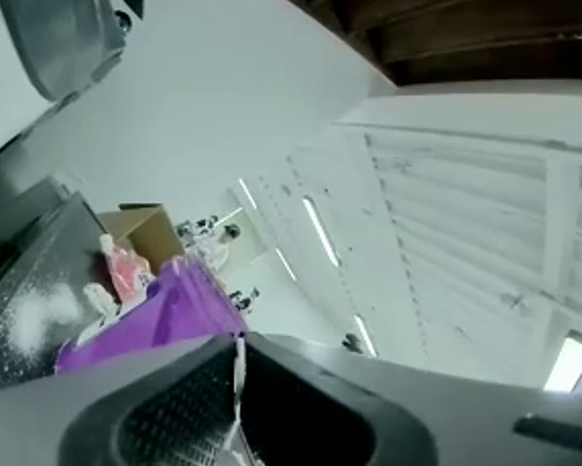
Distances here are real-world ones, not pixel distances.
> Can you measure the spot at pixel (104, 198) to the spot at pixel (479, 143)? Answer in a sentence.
As the crow flies, the spot at pixel (104, 198) to the spot at pixel (479, 143) is 1.94 meters.
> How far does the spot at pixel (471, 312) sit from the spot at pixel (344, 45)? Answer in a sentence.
The spot at pixel (471, 312) lies at a distance from the spot at pixel (344, 45) of about 2.70 meters.
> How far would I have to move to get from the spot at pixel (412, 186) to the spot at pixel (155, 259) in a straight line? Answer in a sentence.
From the spot at pixel (412, 186) to the spot at pixel (155, 259) it is 2.22 meters.
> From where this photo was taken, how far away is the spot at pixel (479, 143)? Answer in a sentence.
Measured from the camera, the spot at pixel (479, 143) is 1.49 meters away.
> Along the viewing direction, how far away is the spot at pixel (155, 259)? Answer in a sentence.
In this image, the depth of the spot at pixel (155, 259) is roughly 1.10 meters.
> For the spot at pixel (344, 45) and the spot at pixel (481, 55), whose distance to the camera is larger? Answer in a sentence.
Of the spot at pixel (344, 45) and the spot at pixel (481, 55), the one with the larger depth is the spot at pixel (344, 45).
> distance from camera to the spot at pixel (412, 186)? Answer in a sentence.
The camera's distance to the spot at pixel (412, 186) comes out to 2.60 meters.
